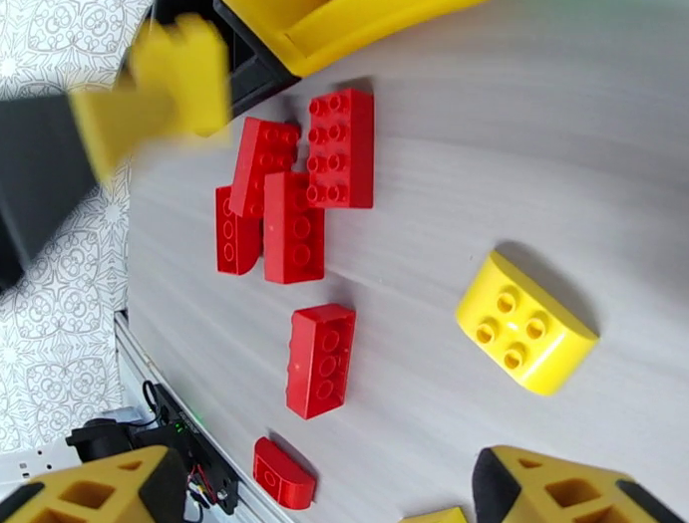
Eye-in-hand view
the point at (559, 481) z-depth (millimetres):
69
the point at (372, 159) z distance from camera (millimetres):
224
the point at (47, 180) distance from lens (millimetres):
91
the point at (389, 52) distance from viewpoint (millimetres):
210
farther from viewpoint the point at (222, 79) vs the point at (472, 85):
point at (472, 85)
